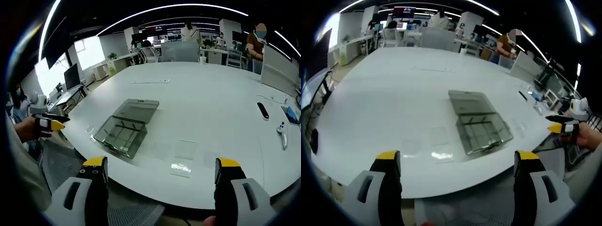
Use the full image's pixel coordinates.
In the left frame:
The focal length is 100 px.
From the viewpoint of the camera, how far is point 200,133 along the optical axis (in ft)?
0.953

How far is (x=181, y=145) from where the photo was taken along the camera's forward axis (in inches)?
10.76

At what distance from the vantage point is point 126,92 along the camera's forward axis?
0.593m

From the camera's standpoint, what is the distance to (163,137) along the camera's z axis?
30.7 cm

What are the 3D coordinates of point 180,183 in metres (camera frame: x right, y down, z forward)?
(0.052, 0.166, 0.192)

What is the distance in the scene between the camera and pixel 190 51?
1033 millimetres

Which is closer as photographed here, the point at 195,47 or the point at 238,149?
the point at 238,149

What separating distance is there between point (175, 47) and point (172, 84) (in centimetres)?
84.4

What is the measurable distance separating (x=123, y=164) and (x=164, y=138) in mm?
151

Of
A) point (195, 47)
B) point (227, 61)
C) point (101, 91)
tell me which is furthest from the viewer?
point (227, 61)

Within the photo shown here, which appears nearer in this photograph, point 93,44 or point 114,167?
point 114,167

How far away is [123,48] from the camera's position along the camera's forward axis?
4842 millimetres

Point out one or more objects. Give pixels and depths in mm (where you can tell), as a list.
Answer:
- sleeve (21,178)
- person (256,44)
- divider sheets (182,158): 243 mm
- fixture (121,136): 334 mm
- black remote (262,110)
- white controller (283,133)

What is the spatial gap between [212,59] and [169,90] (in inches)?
104.58

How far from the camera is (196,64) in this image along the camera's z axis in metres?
0.879

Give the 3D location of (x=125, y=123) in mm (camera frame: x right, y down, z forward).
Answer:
(-122, 31, 349)

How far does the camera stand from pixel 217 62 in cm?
217.6

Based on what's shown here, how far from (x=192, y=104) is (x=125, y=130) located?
291 millimetres
